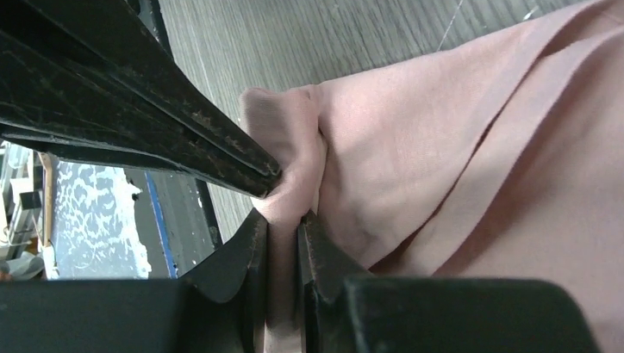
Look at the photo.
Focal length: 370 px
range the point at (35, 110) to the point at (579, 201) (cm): 12.4
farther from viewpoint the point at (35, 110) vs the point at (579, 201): point at (579, 201)
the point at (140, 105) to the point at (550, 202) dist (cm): 10.4
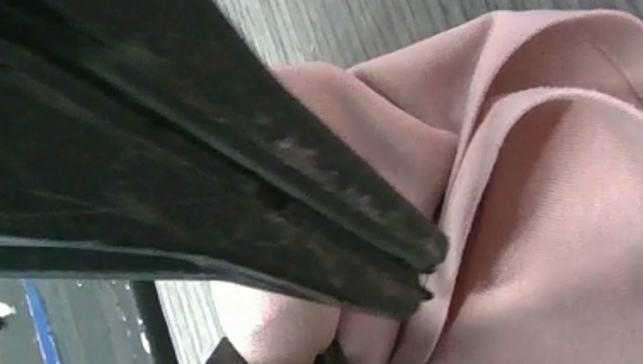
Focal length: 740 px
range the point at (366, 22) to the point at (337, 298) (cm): 7.7
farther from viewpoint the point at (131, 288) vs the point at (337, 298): point at (131, 288)
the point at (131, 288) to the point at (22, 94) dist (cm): 16.5
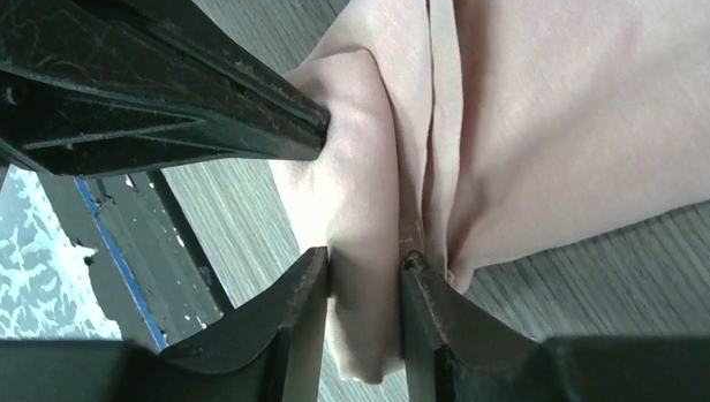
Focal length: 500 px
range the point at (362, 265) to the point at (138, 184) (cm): 16.8
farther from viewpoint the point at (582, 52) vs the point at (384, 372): point at (384, 372)
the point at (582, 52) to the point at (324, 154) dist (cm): 7.6
